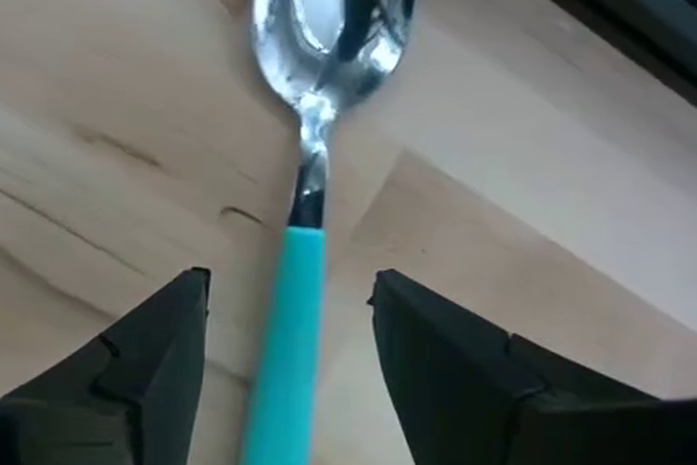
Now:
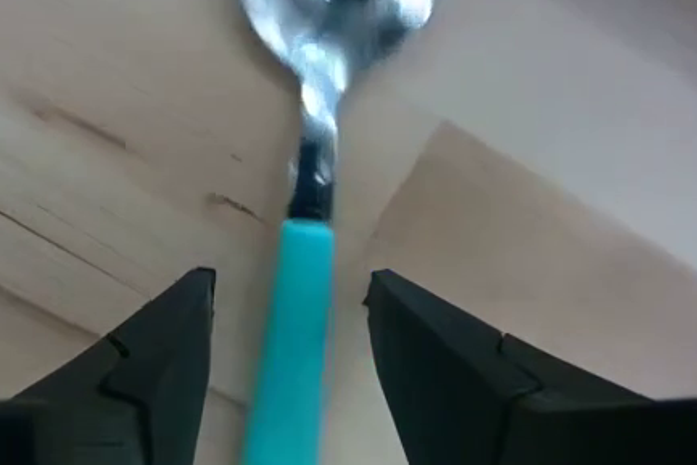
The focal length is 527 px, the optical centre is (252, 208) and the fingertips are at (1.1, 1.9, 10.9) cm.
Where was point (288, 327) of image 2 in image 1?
[287, 312]
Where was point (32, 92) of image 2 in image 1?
[82, 120]
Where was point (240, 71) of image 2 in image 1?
[250, 109]
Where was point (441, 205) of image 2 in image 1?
[405, 215]
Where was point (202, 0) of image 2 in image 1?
[222, 53]
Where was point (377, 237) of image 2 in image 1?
[355, 241]
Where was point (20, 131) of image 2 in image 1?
[70, 152]
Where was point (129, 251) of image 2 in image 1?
[155, 251]
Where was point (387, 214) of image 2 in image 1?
[362, 223]
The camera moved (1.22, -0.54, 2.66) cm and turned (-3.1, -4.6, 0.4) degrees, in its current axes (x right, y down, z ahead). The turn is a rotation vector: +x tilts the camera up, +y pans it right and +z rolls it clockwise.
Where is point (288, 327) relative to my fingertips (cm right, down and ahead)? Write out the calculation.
In image 1: (287, 312)
Lens distortion: small
With the camera's turn undone = (287, 312) rotated by (3.1, 4.6, -0.4) degrees = (330, 283)
Shift in y = 283 - 327 = -44 px
Pixels from centre = 283 - 208 = 75 px
Depth = (focal length × move down - pixels from centre × move ahead) / shift = (527 × (-0.54) - 75 × 2.66) / (-44) = (-284.58 - 199.5) / (-44) = -484.08 / (-44) = 11.0 cm
Right of the camera = (x - centre x) × depth / focal length = (288 - 252) × 11.0 / 527 = 0.8 cm
Down from the camera = (y - centre y) × depth / focal length = (327 - 208) × 11.0 / 527 = 2.5 cm
From the fingertips = (right, down, depth) - fingertips = (0.8, 2.5, 11.0) - (1.1, 1.9, 10.9) = (-0.3, 0.6, 0.1) cm
Would closing now pinch that exact spot? yes
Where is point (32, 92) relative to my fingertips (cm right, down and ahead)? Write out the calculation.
In image 1: (82, 120)
Lens distortion: small
With the camera's turn undone = (82, 120) rotated by (3.1, 4.6, -0.4) degrees = (125, 94)
Shift in x = 125 - 32 = 93 px
Pixels from centre = 125 - 252 = -127 px
Depth = (focal length × move right - pixels from centre × move ahead) / shift = (527 × 1.22 - (-127) × 2.66) / 93 = (642.94 - (-337.82)) / 93 = 980.76 / 93 = 10.5 cm
Right of the camera = (x - centre x) × depth / focal length = (32 - 252) × 10.5 / 527 = -4.4 cm
Down from the camera = (y - centre y) × depth / focal length = (92 - 208) × 10.5 / 527 = -2.3 cm
From the fingertips = (right, down, depth) - fingertips = (-4.4, -2.3, 10.5) - (1.1, 1.9, 10.9) = (-5.5, -4.2, -0.4) cm
Would closing now pinch that exact spot? no
